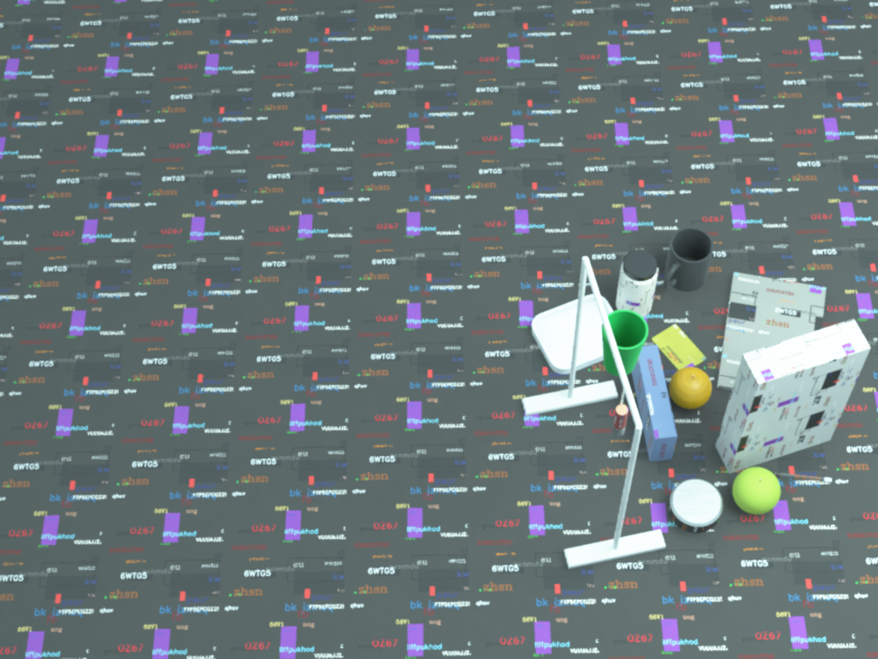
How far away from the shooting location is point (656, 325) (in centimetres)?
263.0

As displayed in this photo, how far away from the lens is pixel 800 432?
2.431 m

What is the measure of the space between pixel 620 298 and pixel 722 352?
198 mm

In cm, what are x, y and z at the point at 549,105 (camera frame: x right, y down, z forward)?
(21.3, -43.3, 289.4)

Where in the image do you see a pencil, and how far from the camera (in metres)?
(802, 477), 2.463 metres

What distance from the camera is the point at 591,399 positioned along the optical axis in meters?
2.542

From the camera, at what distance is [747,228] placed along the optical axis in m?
2.733

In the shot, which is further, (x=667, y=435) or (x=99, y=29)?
(x=99, y=29)

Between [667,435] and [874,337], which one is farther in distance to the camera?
[874,337]

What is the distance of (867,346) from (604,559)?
529mm

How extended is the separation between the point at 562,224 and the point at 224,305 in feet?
2.074

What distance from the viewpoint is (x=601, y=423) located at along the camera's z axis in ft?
8.305

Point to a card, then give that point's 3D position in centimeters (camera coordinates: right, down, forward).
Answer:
(678, 347), at (41.6, 3.2, 260.4)

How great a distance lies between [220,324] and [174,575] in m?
0.473

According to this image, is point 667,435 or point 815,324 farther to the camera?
point 815,324

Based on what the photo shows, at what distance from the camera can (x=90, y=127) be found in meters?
2.889

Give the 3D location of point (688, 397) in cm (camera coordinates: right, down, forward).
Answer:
(41.6, 11.3, 249.5)

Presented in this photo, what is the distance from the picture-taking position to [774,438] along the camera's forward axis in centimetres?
241.8

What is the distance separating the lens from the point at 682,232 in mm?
2629
